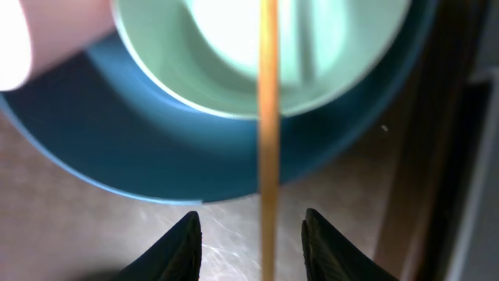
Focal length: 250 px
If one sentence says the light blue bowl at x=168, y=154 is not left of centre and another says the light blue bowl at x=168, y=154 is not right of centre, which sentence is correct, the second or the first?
the second
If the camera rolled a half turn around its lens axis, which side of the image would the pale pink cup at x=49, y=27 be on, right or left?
right
